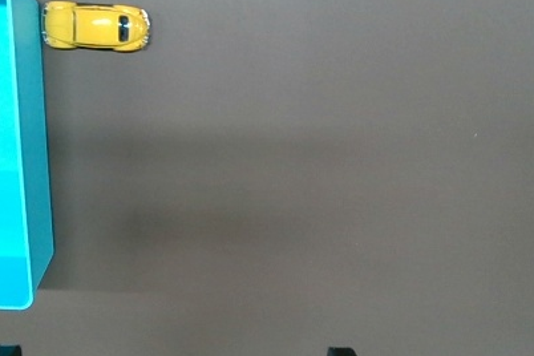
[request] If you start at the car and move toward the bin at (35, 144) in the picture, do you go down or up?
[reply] down
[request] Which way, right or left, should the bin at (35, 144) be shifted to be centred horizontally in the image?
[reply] right
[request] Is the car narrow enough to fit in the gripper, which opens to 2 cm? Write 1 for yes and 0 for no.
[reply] 0
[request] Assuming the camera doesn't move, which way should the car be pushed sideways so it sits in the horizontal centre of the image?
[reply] right
